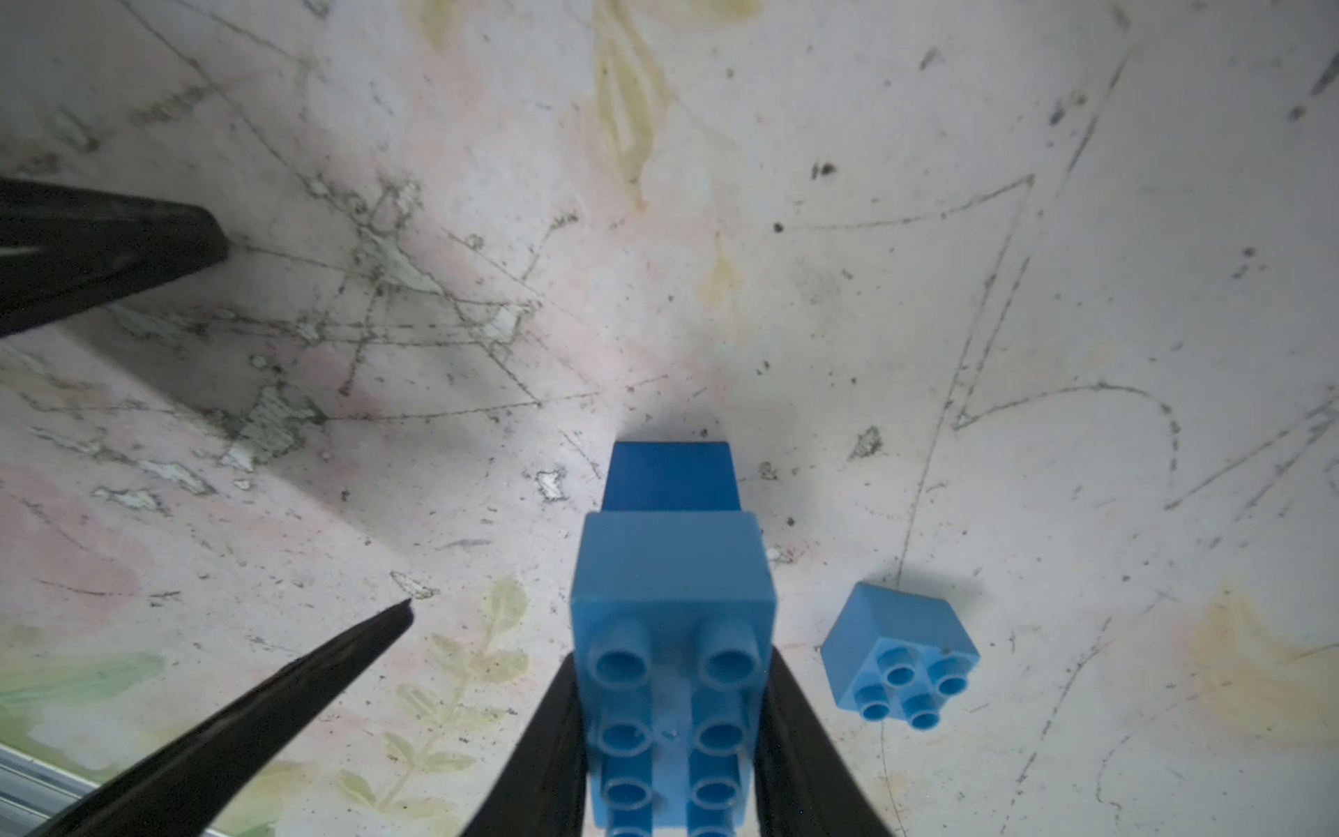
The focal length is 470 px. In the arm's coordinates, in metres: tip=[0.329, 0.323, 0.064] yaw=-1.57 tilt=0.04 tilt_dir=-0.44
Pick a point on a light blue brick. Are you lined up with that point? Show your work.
Light blue brick: at (670, 574)
Spot straight below the gripper: (666, 678)
Offset right in the picture ~ 0.000 m
Offset up in the picture ~ 0.033 m
Picture right, in the arm's axes = (cos(yaw), sin(yaw)) = (cos(-1.57), sin(-1.57)) = (0.001, -1.000)
Picture up, in the arm's axes = (-sin(yaw), cos(yaw)) = (1.000, 0.001)
Move = offset right * picture right + offset up * picture up = 0.000 * (0.001, -1.000) + 0.033 * (1.000, 0.001) = (0.033, 0.000) m
Goal = tip + move = (0.329, 0.323) + (0.033, 0.000) = (0.362, 0.323) m
Length of the move = sqrt(0.033**2 + 0.000**2) = 0.033 m
Lined up (within 0.02 m)? 0.033 >= 0.02, so no
